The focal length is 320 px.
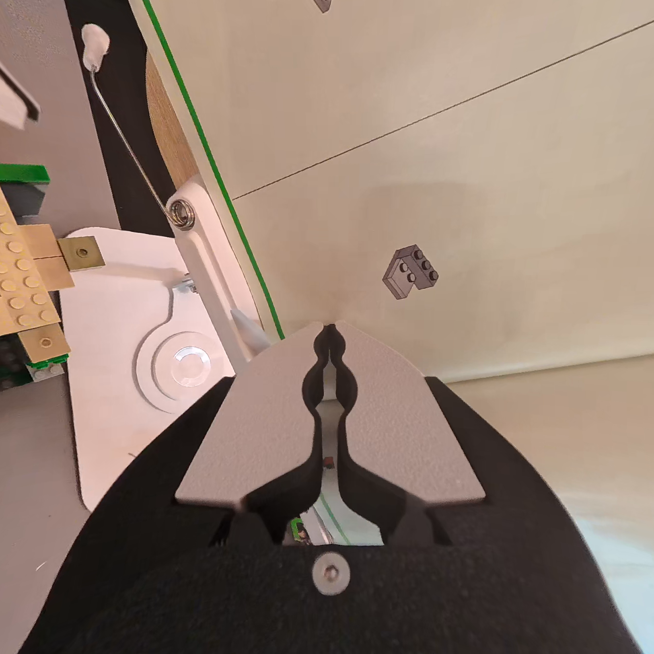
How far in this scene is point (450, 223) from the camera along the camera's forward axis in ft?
0.37

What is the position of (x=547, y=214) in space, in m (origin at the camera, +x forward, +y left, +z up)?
(0.103, -0.069, 0.035)

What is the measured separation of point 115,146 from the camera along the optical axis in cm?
26.9

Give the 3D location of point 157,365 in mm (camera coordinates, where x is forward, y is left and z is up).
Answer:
(270, 140, -33)

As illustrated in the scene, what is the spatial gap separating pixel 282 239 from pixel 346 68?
0.06 meters

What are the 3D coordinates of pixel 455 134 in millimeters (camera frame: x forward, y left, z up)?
(104, -40, 59)

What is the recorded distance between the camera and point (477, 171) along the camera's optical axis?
0.10 meters

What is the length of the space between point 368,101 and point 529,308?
0.09 metres

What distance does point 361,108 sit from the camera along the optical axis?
10.9 centimetres

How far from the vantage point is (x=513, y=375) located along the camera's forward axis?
4.90 inches

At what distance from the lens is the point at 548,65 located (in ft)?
0.30

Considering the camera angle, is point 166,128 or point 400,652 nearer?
point 400,652

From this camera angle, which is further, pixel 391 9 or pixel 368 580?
pixel 391 9

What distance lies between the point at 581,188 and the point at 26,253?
0.727 ft

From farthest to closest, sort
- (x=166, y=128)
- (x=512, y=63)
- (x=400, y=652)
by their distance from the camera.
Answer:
(x=166, y=128)
(x=512, y=63)
(x=400, y=652)

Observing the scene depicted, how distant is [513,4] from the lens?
3.55 inches

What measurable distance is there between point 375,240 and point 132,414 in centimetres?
24.6

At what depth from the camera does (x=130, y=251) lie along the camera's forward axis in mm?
268

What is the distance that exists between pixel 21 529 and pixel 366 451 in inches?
10.95

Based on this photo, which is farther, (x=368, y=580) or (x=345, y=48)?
(x=345, y=48)

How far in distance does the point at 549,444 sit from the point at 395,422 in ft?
0.28

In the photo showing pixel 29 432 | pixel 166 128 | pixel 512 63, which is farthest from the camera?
pixel 29 432

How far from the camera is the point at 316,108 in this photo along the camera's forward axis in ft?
0.37
